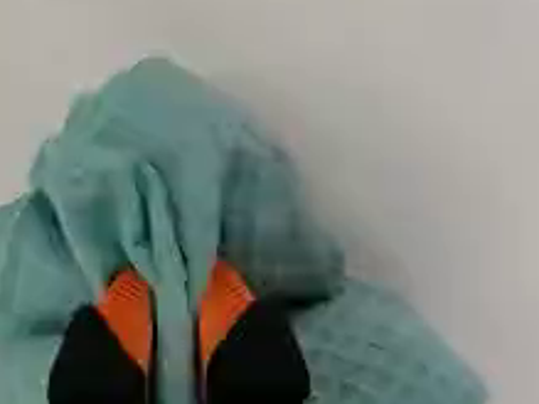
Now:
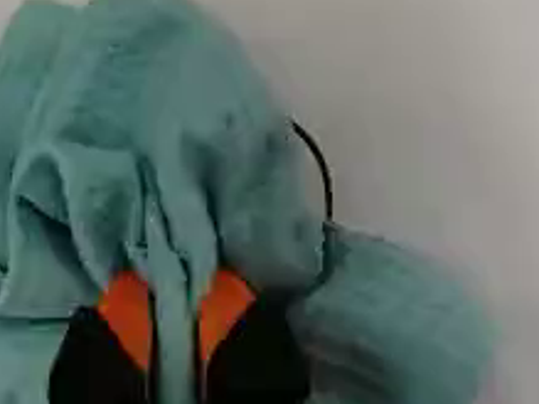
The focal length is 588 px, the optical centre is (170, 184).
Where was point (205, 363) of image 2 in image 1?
on the gripper
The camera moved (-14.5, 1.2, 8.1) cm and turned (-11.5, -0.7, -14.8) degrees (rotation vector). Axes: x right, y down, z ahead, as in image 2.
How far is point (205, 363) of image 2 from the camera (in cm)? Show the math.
Match in image 1: it moves with the camera, so can't triangulate
Depth ≈ 12.4 cm
